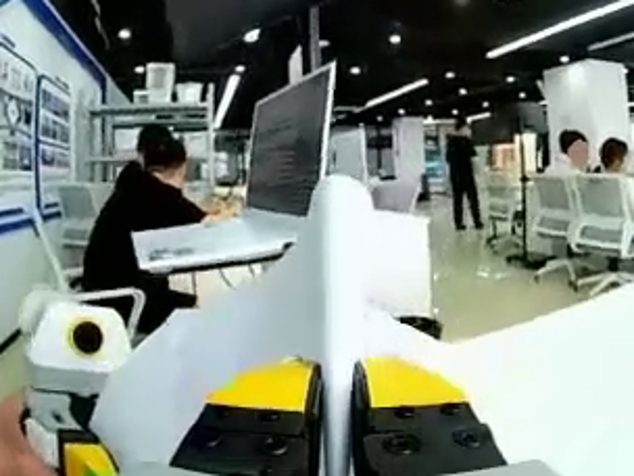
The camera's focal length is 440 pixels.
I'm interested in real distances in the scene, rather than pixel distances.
Find the distance between the point at column 5, row 322 and the point at column 57, row 63. Tell me briefly.
About 7.8 feet.
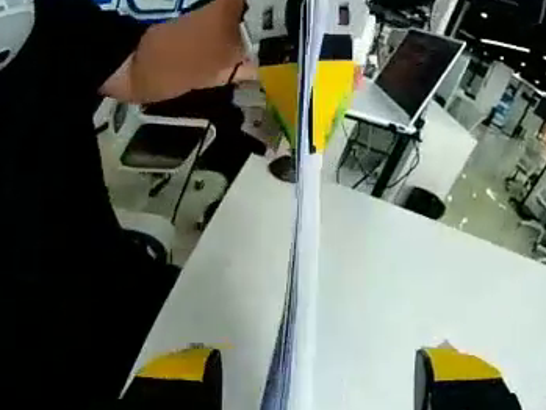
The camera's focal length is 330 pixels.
Find the distance between the point at column 254, row 351 and the point at column 366, row 346. Tell me briefly.
About 0.5 feet.
